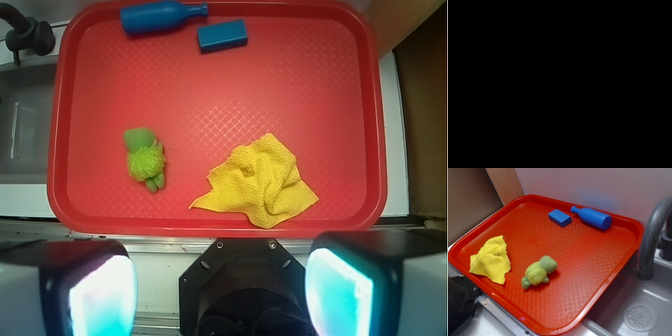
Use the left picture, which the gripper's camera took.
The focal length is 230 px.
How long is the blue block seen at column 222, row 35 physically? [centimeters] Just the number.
6.4
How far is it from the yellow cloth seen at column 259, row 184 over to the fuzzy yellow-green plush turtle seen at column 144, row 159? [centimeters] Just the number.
13.3
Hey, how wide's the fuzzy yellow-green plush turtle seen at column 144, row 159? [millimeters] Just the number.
45
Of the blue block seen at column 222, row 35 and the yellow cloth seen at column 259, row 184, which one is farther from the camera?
blue block
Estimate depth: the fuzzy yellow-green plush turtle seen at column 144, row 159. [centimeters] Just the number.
26.7
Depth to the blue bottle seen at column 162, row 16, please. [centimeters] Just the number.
29.0
